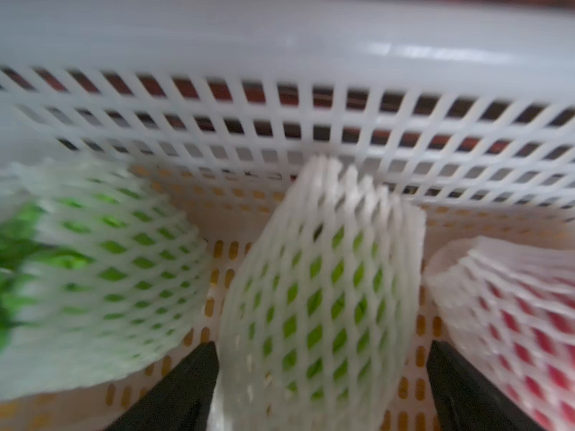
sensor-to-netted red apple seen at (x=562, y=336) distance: 2.6 inches
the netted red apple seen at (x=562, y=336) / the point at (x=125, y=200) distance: 6.0 inches
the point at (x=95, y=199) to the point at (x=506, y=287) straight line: 5.7 inches
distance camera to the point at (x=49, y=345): 3.2 inches
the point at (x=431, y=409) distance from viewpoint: 4.8 inches
